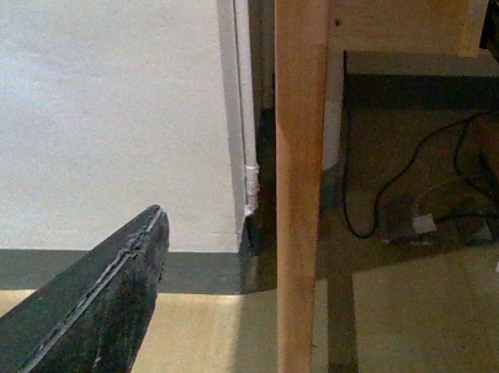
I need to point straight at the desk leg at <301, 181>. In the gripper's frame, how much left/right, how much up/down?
Left: 0.024 m, down: 0.189 m
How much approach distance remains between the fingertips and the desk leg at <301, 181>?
Around 0.271 m
